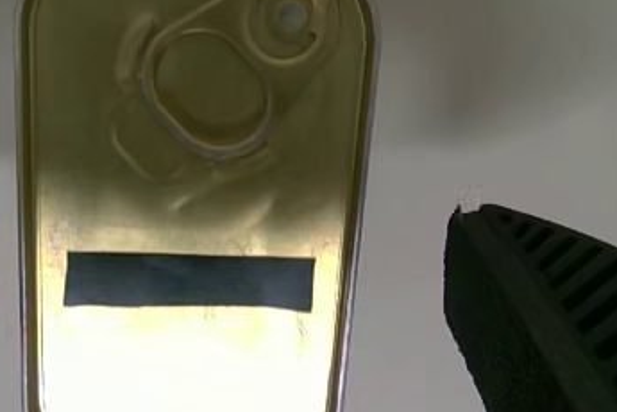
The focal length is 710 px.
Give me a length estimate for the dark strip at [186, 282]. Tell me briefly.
The longest measurement of the dark strip at [186, 282] is around 1.7 inches.
